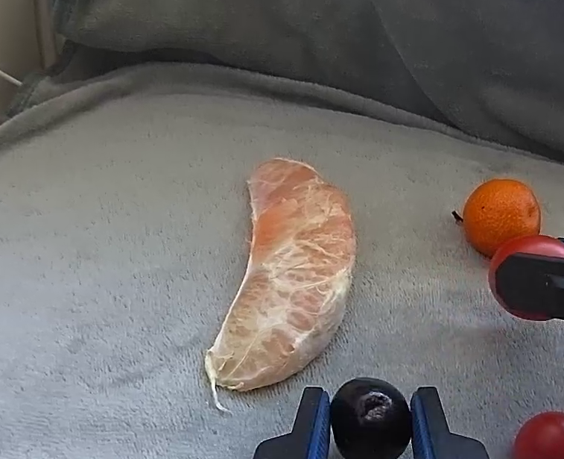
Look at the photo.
(1) How far away does the small dark fruit at <370, 433> sit from the point where this was shot? Answer in cm. Number only.
Solution: 10.9
(2) Tell me which of the surface at <276, 184> and the surface at <269, 351> sits nearer to the lens.
Solution: surface at <269, 351>
(3) The surface at <133, 121> is it farther from camera than the surface at <116, 367>? Yes or no?
Solution: Yes
(4) Depth to the surface at <399, 400>, please. Answer in cm. Number only.
Solution: 11.3
(5) Say whether the surface at <330, 10> is located less than 13 cm from the camera that shot this. Yes or no?
Solution: No
(6) quick q: the surface at <139, 122> under 60 cm from the cam? Yes or no?
Solution: Yes
